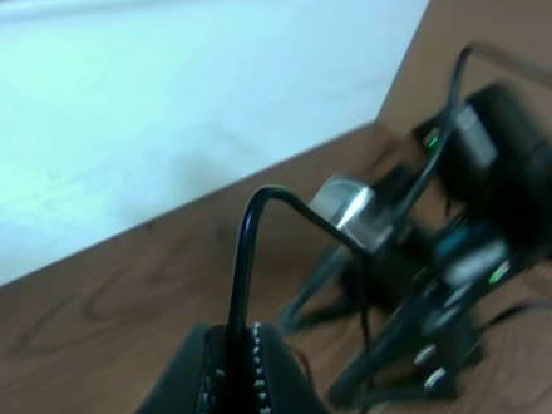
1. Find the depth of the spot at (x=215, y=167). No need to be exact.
72 centimetres
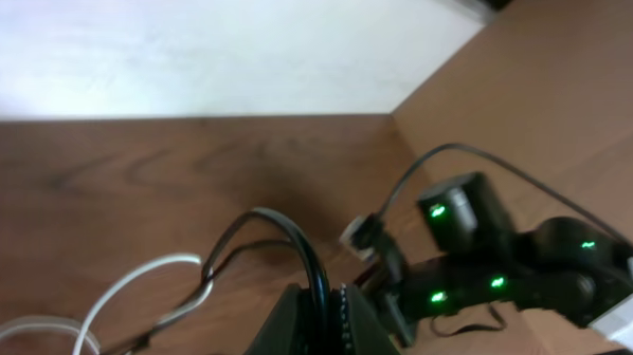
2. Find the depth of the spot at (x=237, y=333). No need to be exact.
47 centimetres
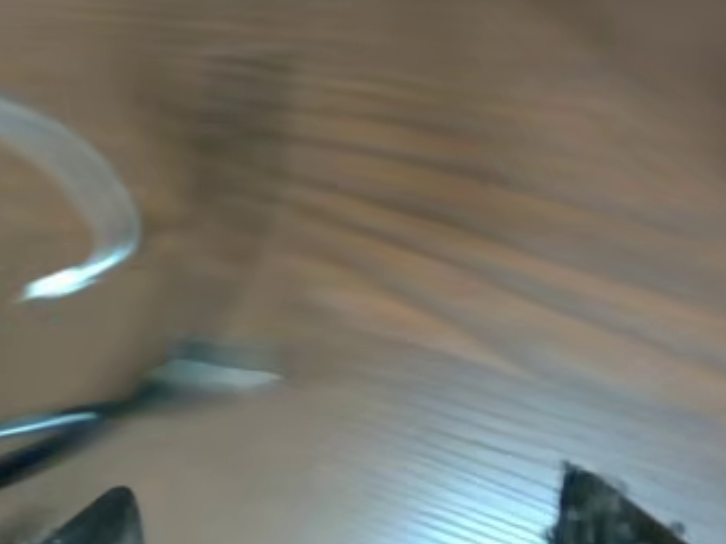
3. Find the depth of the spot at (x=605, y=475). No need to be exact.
21 centimetres
